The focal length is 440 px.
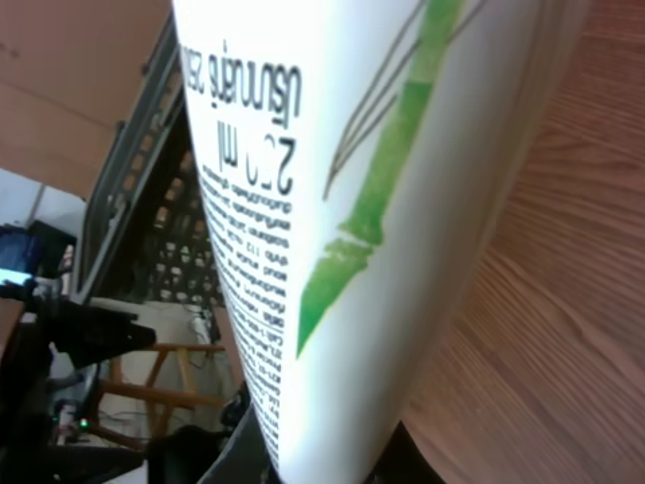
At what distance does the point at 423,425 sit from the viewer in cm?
42.1

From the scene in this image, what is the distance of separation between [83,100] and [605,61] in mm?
798

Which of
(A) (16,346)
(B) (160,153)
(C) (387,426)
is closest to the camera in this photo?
(C) (387,426)

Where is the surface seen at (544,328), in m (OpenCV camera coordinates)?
(0.183, 0.071, 0.359)

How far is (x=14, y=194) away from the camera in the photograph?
12.416ft

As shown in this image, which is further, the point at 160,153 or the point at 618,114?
the point at 160,153

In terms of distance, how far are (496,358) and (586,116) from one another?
230mm

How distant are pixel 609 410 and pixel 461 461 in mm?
131

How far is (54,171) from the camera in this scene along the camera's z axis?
81.7cm

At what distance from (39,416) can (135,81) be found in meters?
0.663

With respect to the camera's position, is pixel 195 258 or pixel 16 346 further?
pixel 195 258

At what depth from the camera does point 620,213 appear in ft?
1.119

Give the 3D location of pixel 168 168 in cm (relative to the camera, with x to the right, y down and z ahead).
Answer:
(-15.8, -7.5, 44.5)

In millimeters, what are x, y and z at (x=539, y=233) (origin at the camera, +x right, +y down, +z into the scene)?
(193, -8, 388)

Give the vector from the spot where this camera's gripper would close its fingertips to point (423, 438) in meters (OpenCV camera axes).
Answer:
(0.097, 0.153, 0.320)

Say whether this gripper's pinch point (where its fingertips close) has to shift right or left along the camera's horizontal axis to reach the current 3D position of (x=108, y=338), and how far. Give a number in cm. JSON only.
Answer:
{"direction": "left", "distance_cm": 17.7}

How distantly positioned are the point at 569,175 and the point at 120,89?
75.2cm

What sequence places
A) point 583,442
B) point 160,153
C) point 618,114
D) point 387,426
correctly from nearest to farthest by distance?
point 387,426 → point 583,442 → point 618,114 → point 160,153

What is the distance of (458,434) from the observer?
0.390 meters

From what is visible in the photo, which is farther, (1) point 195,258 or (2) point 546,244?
(1) point 195,258

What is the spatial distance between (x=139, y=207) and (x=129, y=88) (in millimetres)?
452

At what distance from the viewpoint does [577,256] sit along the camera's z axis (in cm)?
35.7

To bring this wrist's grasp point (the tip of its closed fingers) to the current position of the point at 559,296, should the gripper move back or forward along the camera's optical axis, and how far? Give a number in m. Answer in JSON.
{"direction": "forward", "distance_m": 0.263}

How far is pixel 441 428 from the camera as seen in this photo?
0.404m

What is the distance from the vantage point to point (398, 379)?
2.50 inches

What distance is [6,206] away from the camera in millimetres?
3697

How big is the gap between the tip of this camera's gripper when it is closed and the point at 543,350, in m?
0.321
